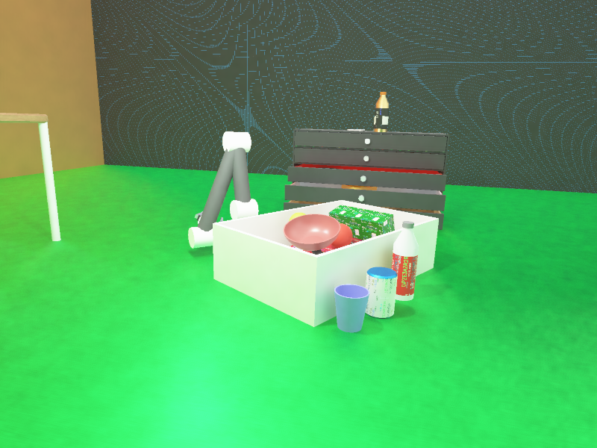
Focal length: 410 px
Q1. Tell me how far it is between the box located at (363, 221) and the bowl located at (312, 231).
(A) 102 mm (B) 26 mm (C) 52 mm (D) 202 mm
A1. D

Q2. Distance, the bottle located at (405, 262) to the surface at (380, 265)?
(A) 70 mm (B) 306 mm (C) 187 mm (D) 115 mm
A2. A

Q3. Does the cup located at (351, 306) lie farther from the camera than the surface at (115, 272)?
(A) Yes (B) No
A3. B

